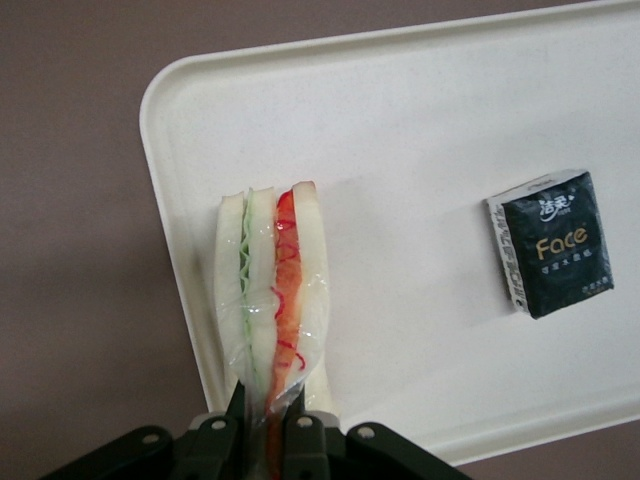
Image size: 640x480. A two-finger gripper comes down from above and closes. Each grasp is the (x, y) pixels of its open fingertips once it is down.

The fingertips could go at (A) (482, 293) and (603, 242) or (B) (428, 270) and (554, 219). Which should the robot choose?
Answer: A

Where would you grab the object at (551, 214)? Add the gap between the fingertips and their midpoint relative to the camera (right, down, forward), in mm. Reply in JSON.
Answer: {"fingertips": [[480, 271], [573, 158]], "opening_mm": 88, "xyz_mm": [124, -18, 235]}

